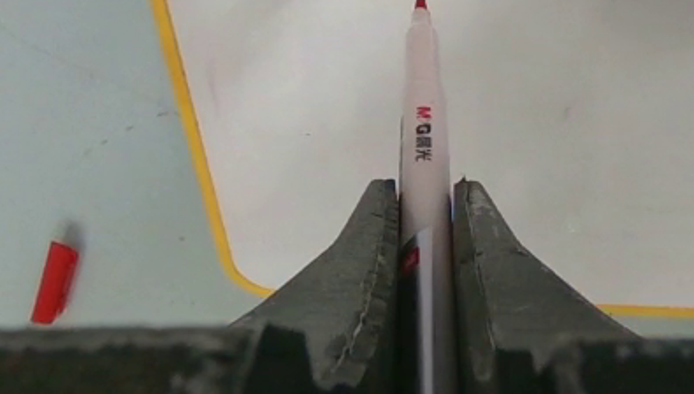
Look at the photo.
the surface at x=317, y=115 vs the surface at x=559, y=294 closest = surface at x=559, y=294
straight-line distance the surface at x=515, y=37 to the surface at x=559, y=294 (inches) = 7.4
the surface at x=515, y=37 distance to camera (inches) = 10.3
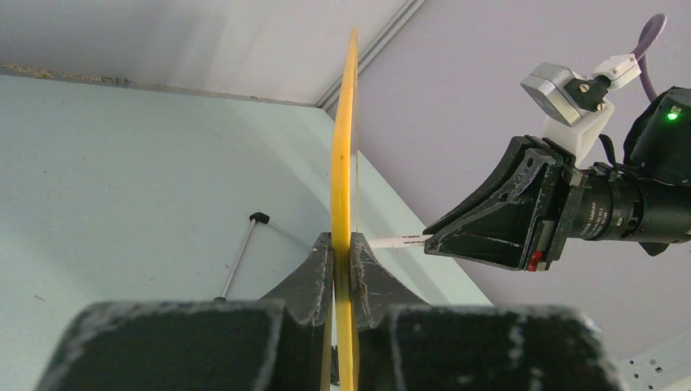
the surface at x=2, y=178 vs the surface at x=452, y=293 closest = surface at x=2, y=178
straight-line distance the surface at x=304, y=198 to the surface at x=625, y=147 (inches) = 15.7
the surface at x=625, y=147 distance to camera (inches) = 11.0
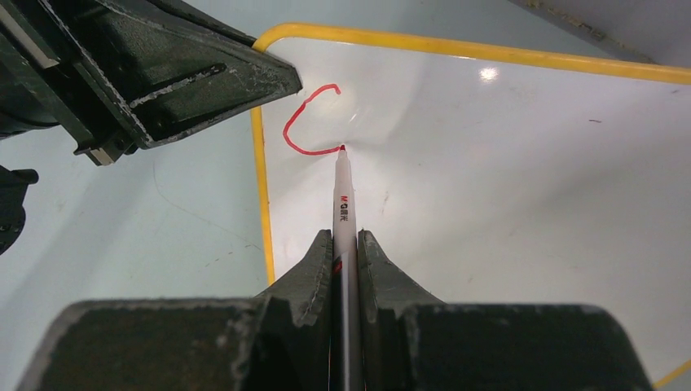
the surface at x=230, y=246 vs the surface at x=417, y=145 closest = surface at x=417, y=145
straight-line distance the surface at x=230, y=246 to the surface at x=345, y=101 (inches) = 9.5
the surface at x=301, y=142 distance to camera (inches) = 7.9
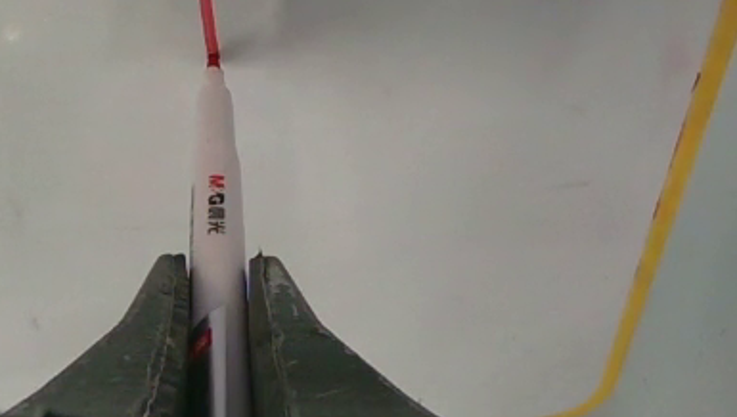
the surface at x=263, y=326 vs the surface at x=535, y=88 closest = surface at x=263, y=326
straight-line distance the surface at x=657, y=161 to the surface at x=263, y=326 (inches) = 6.5
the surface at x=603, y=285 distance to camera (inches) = 10.9
